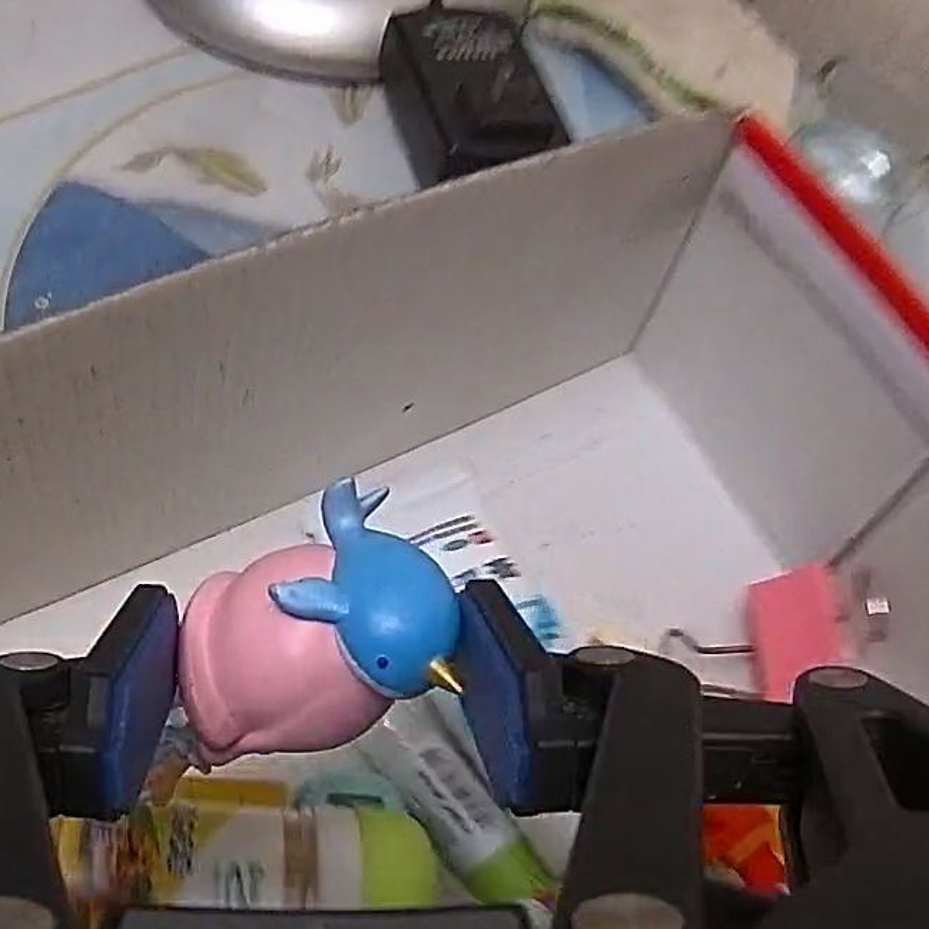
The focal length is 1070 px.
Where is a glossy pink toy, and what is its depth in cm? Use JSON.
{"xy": [266, 682], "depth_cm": 13.2}
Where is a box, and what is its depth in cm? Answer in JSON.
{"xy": [687, 384], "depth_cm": 33.3}
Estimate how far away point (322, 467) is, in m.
0.301
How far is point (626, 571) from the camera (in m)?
0.308
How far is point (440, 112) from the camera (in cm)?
36.9
